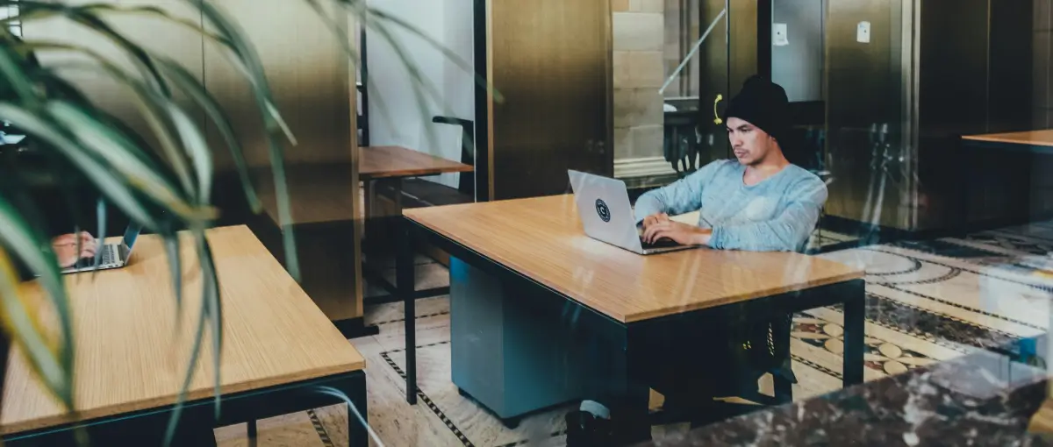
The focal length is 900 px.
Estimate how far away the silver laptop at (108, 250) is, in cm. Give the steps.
Endpoints: (66, 273), (138, 225)
Real span ~ 17.0 cm
Span in pixels = sqrt((138 - 66)**2 + (273 - 225)**2) = 87 px
Depth = focal length * real span / span in pixels = 900 * 17.0 / 87 = 175.9 cm
